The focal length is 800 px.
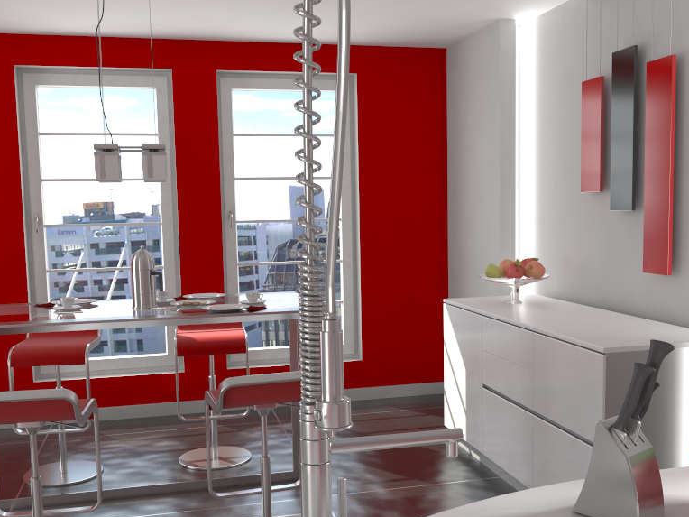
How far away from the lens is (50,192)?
5.53 m

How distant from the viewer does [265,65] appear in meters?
5.68

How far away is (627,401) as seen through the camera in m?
1.35

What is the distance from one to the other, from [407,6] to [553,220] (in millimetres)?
1541

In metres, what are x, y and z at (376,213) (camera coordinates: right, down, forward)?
(0.24, -0.33, 5.92)

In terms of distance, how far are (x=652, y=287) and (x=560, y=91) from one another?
143 centimetres

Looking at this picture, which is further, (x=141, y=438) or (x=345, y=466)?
(x=141, y=438)

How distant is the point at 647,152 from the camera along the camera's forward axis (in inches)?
150

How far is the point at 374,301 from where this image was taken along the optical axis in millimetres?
5960

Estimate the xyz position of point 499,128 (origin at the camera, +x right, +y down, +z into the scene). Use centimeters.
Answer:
(99, -83, 510)

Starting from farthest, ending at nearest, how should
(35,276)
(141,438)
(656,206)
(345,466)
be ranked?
(35,276) → (141,438) → (345,466) → (656,206)

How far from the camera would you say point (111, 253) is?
564 centimetres

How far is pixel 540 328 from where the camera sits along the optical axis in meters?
3.59

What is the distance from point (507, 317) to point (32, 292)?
3.34m

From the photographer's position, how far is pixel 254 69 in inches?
223

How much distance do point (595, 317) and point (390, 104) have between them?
260cm

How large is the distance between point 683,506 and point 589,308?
2.90m

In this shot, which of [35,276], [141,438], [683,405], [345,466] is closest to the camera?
[683,405]

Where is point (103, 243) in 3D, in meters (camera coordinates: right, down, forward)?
(-1.68, -0.10, 5.62)

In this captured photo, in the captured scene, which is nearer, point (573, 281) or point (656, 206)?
point (656, 206)

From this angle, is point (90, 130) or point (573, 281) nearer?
point (573, 281)

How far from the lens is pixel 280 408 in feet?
19.0

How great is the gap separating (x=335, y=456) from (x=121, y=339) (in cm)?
195
